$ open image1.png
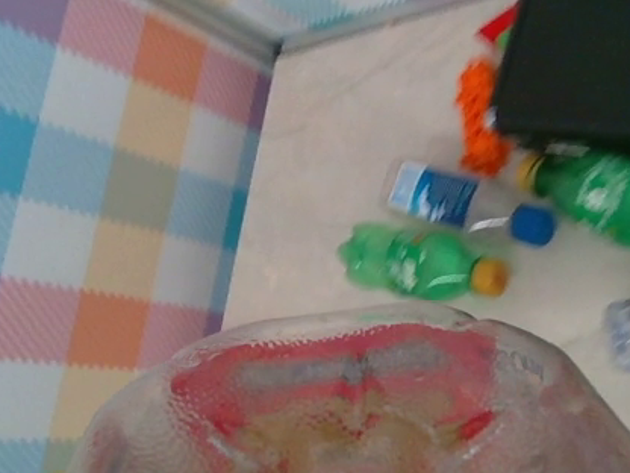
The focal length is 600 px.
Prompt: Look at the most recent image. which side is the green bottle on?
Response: right

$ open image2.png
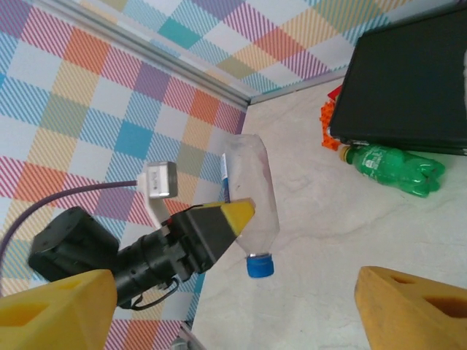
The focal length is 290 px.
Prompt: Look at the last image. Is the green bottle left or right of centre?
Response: right

